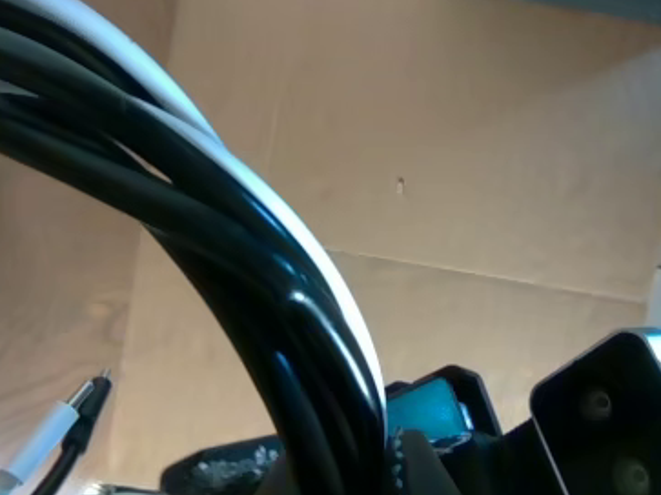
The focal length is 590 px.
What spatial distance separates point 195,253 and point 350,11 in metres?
0.872

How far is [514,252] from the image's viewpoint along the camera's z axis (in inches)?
35.08

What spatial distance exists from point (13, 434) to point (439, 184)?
624mm

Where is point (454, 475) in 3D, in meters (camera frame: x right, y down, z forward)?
(0.033, 0.061, 0.155)

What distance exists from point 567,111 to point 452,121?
17.5 cm

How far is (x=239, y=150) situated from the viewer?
0.882 meters

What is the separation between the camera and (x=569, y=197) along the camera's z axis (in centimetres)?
88.2

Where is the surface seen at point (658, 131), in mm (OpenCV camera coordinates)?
(501, -177, 874)

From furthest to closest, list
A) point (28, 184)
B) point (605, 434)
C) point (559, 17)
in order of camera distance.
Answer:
point (559, 17), point (28, 184), point (605, 434)

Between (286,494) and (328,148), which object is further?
(328,148)

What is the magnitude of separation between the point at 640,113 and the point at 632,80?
0.051 m

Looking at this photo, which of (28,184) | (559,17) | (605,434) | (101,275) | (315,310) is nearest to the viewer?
(315,310)

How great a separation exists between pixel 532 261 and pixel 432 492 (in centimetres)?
87.5

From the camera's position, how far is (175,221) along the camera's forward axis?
62mm

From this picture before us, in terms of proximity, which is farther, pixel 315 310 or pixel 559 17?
pixel 559 17

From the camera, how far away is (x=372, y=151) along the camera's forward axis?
0.880 metres

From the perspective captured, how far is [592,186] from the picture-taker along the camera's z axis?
88.1 centimetres

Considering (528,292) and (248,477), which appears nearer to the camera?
(248,477)

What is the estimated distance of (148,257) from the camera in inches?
35.63

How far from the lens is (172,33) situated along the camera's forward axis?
34.06 inches

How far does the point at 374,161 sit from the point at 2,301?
0.524 metres

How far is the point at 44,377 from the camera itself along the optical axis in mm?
658

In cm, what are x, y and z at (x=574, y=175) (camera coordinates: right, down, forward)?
(37.1, -10.9, 87.9)
